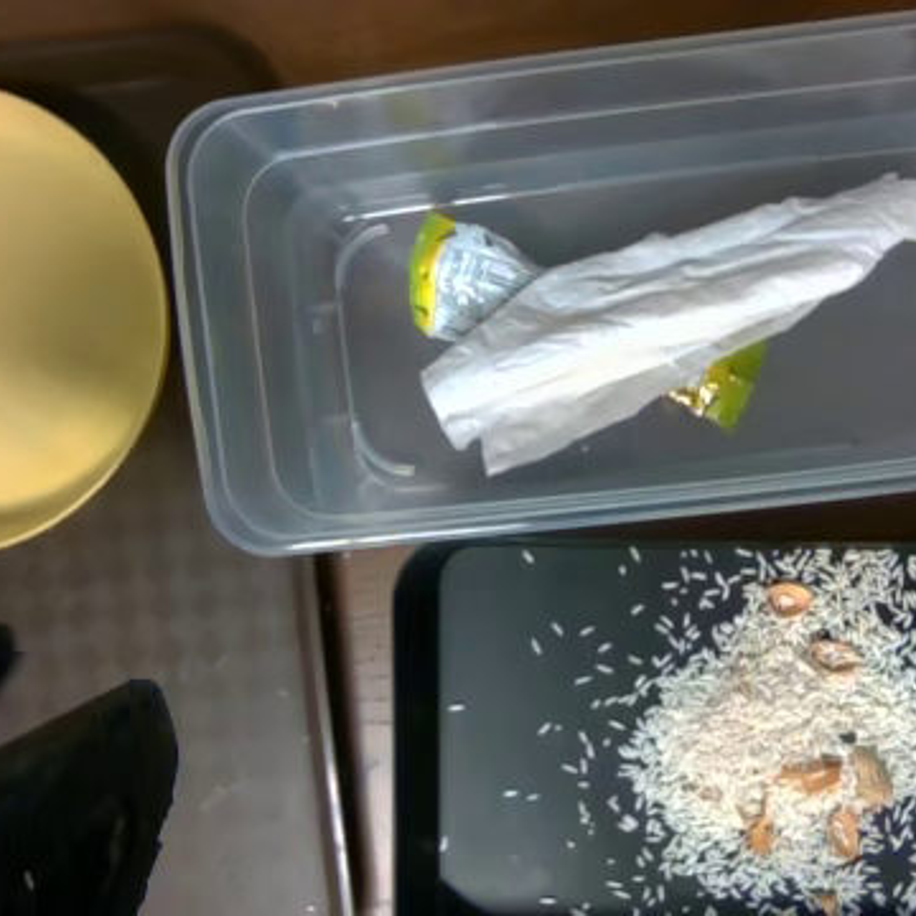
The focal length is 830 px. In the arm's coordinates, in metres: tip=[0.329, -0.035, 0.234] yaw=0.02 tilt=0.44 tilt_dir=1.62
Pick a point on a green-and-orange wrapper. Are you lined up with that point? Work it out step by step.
Green-and-orange wrapper: pixel (456, 263)
Going straight down, the gripper lands at: (583, 547)
Offset right in the image ≈ -0.048 m
Offset up in the image ≈ 0.109 m
Image right, in the arm's axes = (cos(yaw), sin(yaw)) = (cos(0.02), sin(0.02)) = (1.000, 0.020)
Image up, in the arm's axes = (-sin(yaw), cos(yaw)) = (-0.020, 1.000)
Move = offset right × image right + offset up × image up = -0.048 × (1.000, 0.020) + 0.109 × (-0.020, 1.000) = (-0.050, 0.108) m
New position = tip + move = (0.329, -0.035) + (-0.050, 0.108) = (0.279, 0.073) m
Distance to move = √((-0.050)² + 0.108²) = 0.119 m
Lined up (within 0.02 m)? 0.119 ≥ 0.02, so no
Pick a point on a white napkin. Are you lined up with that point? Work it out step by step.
White napkin: pixel (652, 291)
Going straight down, the gripper lands at: (583, 547)
Offset right in the image ≈ 0.025 m
Offset up in the image ≈ 0.097 m
Image right, in the arm's axes = (cos(yaw), sin(yaw)) = (cos(0.02), sin(0.02)) = (1.000, 0.020)
Image up, in the arm's axes = (-sin(yaw), cos(yaw)) = (-0.020, 1.000)
Move = offset right × image right + offset up × image up = 0.025 × (1.000, 0.020) + 0.097 × (-0.020, 1.000) = (0.023, 0.098) m
New position = tip + move = (0.329, -0.035) + (0.023, 0.098) = (0.352, 0.063) m
Distance to move = √(0.023² + 0.098²) = 0.101 m
Lined up (within 0.02 m)? 0.101 ≥ 0.02, so no
